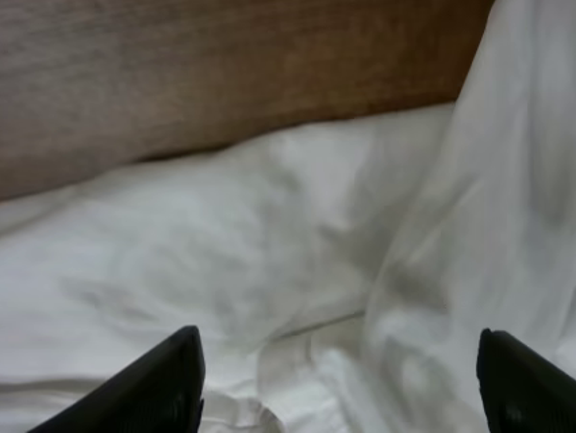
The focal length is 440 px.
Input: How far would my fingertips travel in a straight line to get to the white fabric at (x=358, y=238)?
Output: 6.5 cm
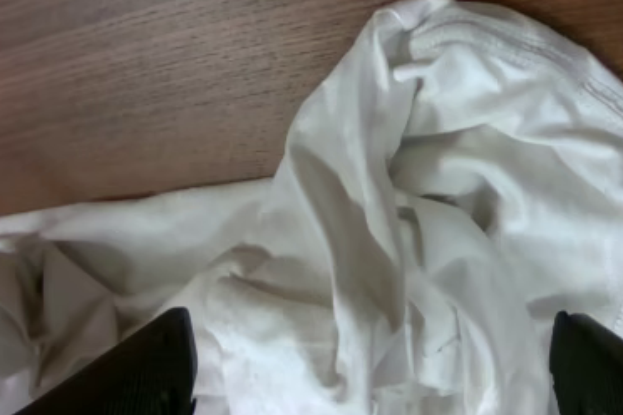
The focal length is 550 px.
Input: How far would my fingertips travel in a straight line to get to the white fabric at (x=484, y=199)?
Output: 10.8 cm
